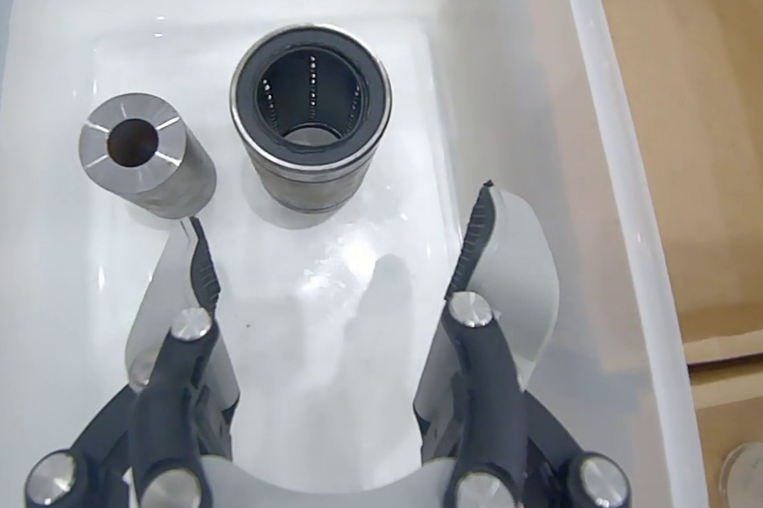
the bearing camera depth: 175 millimetres
longest extent of the steel cylinder: 54 millimetres
distance from camera to the steel cylinder: 155 millimetres
width (the steel cylinder): 36 millimetres
range the steel cylinder seen at x=144, y=151 to the bearing seen at x=311, y=115: 66 millimetres
